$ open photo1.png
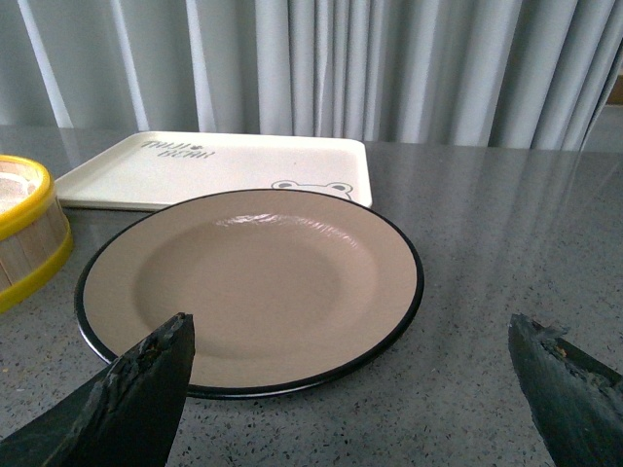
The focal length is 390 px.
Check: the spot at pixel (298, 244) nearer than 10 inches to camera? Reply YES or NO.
NO
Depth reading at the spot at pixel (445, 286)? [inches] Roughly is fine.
From where the picture was taken, the spot at pixel (445, 286) is about 13 inches away.
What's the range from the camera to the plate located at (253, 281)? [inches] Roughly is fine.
The plate located at (253, 281) is at a depth of 12 inches.
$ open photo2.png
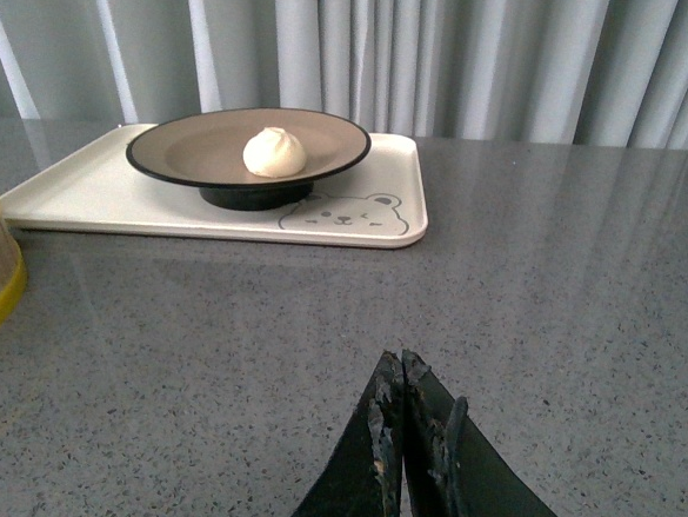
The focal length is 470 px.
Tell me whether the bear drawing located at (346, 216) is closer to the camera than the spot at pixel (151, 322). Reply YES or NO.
NO
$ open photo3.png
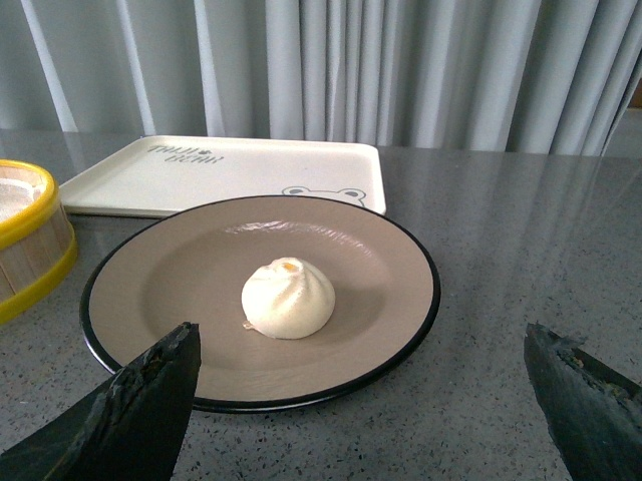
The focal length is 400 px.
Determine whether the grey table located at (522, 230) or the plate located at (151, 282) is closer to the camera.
Between the grey table located at (522, 230) and the plate located at (151, 282), the lens is nearest to the plate.
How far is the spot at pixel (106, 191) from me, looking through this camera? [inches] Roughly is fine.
The estimated depth of the spot at pixel (106, 191) from the camera is 19 inches.
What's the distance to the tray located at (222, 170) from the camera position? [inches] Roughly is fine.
The scene depth at the tray located at (222, 170) is 22 inches.
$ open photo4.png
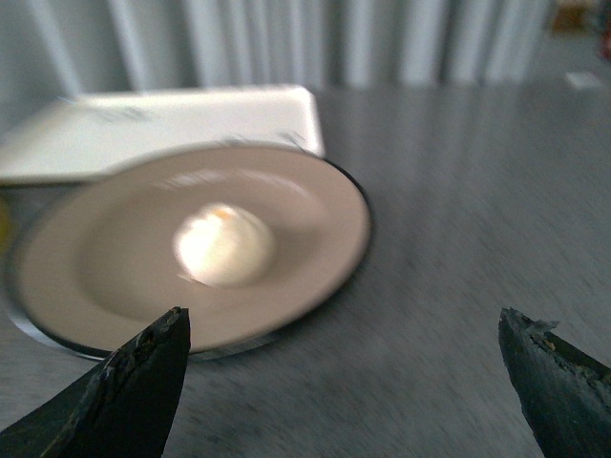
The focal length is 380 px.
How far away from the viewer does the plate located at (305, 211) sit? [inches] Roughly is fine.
Measured from the camera, the plate located at (305, 211) is 11 inches away.
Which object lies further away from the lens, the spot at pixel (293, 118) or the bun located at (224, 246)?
From the camera's viewpoint, the farther of the spot at pixel (293, 118) and the bun located at (224, 246) is the spot at pixel (293, 118).
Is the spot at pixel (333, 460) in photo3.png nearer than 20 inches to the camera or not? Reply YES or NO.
YES
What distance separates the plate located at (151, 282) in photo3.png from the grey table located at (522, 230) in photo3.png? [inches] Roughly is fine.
The plate located at (151, 282) in photo3.png and the grey table located at (522, 230) in photo3.png are 14 inches apart.
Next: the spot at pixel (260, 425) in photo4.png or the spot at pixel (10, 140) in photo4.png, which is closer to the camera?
For the spot at pixel (260, 425) in photo4.png versus the spot at pixel (10, 140) in photo4.png, closer to the camera is the spot at pixel (260, 425) in photo4.png.
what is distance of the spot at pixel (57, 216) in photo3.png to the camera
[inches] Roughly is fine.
The spot at pixel (57, 216) in photo3.png is at a depth of 13 inches.
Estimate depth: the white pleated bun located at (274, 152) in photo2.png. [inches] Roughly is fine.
The white pleated bun located at (274, 152) in photo2.png sits 17 inches from the camera.
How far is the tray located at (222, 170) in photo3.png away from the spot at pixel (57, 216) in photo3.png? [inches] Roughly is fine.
Between the tray located at (222, 170) in photo3.png and the spot at pixel (57, 216) in photo3.png, the distance is 10 inches.
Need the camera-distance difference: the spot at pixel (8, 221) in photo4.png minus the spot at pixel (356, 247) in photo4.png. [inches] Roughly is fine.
The additional distance from the camera to the spot at pixel (8, 221) in photo4.png, beyond the spot at pixel (356, 247) in photo4.png, is 5 inches.
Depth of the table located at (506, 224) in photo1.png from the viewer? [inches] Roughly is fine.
The table located at (506, 224) in photo1.png appears at a camera distance of 17 inches.
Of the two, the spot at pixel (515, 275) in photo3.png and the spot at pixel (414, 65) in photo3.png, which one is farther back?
Of the spot at pixel (515, 275) in photo3.png and the spot at pixel (414, 65) in photo3.png, the one with the larger depth is the spot at pixel (414, 65) in photo3.png.
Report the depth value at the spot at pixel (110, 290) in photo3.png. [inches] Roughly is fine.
The spot at pixel (110, 290) in photo3.png appears at a camera distance of 10 inches.
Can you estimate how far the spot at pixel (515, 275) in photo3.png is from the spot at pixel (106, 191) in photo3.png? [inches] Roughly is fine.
The straight-line distance between the spot at pixel (106, 191) in photo3.png and the spot at pixel (515, 275) in photo3.png is 19 inches.
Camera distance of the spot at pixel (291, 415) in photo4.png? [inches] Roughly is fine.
The z-distance from the camera to the spot at pixel (291, 415) in photo4.png is 7 inches.
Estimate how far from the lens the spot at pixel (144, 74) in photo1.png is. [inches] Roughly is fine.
From the lens, the spot at pixel (144, 74) in photo1.png is about 25 inches away.
